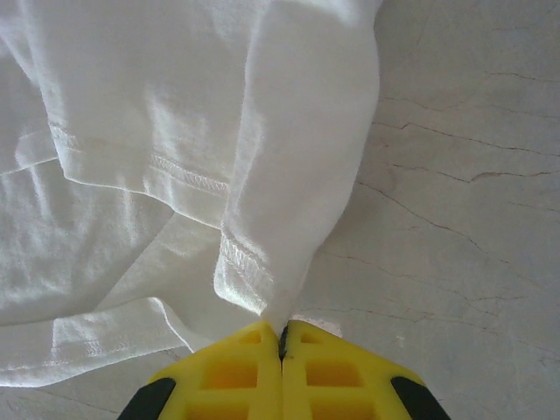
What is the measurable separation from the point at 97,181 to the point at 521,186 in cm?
17.8

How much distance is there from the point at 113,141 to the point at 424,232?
0.457ft

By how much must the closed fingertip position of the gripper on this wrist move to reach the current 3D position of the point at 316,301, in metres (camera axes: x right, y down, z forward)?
(0.016, 0.005, 0.061)

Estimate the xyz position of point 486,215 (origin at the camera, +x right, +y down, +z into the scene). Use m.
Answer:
(0.086, 0.002, 0.139)

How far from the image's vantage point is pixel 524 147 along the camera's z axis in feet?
0.438

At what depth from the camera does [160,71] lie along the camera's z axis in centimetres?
14.4

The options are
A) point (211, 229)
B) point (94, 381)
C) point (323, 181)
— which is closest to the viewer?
point (323, 181)

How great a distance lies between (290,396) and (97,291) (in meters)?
0.141

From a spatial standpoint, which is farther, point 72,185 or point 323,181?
point 72,185

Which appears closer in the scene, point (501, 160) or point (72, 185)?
point (501, 160)

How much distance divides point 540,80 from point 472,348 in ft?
0.367

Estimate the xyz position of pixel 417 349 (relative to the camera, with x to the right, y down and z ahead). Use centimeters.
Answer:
(6.3, 6.1, 15.1)

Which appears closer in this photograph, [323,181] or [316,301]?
[323,181]

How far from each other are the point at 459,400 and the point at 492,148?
0.362 feet

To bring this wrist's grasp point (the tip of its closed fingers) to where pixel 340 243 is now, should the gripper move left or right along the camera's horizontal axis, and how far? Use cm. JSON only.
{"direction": "right", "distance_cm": 2.6}

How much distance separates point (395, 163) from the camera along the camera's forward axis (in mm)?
141

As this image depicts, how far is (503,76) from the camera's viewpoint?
13.1 centimetres

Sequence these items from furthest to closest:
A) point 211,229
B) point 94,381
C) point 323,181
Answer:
point 94,381
point 211,229
point 323,181

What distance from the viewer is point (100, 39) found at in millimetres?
145

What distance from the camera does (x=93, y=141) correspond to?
5.86 inches

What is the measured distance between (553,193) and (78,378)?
23.5 cm

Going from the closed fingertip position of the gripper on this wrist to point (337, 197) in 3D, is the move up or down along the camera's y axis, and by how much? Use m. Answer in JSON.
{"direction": "up", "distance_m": 0.040}

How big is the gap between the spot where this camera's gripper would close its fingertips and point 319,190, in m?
0.059

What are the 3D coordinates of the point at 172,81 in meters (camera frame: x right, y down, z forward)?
(-0.043, -0.054, 0.143)

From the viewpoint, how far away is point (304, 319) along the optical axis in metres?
0.155

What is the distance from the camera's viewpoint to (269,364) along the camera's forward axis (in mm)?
68

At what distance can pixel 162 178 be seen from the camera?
0.149m
